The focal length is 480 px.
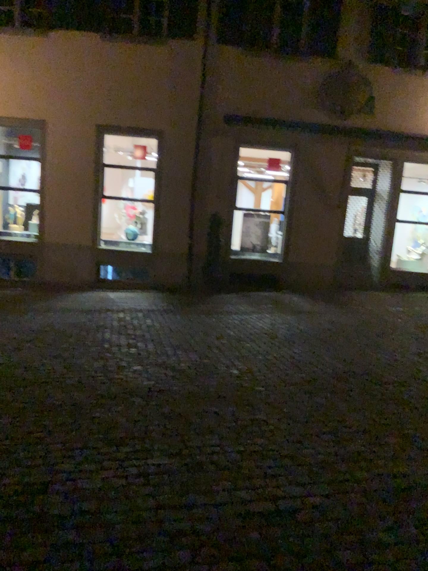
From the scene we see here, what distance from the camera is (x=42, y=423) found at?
3.86 m

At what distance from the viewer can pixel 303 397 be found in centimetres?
467

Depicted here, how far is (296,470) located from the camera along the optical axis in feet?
10.5

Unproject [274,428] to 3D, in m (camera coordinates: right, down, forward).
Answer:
(0.50, 1.21, 3.89)

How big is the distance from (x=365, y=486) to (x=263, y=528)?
82 centimetres

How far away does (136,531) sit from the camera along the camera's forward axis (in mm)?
2490

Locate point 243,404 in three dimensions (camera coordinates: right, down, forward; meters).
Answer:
(0.28, 1.16, 4.47)

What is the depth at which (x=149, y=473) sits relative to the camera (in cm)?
311

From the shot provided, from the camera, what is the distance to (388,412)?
431cm

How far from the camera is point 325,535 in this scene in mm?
2502

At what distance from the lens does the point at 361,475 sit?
3.14 meters

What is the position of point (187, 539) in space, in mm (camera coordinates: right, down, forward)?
(-133, 1330, 2441)

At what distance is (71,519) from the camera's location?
258 centimetres

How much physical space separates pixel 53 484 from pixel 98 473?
0.93 ft
